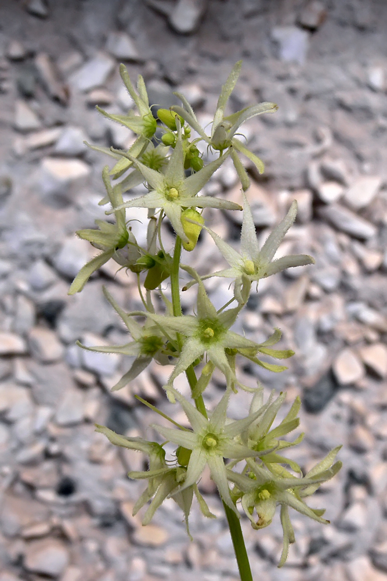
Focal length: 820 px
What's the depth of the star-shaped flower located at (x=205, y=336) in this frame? approx. 9.2 centimetres
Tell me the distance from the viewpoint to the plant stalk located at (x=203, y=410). approx. 9.6 centimetres
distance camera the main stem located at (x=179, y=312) approx. 9.6 centimetres
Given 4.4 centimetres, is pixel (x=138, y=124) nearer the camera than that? no
